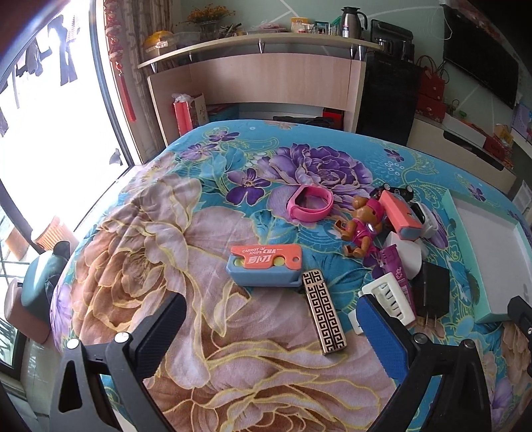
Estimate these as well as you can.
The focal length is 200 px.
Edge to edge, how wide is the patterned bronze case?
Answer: 20 mm
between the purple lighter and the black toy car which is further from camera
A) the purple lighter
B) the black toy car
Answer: B) the black toy car
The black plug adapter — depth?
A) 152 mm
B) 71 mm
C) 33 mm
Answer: A) 152 mm
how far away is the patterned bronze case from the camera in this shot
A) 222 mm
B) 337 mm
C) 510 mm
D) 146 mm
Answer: D) 146 mm
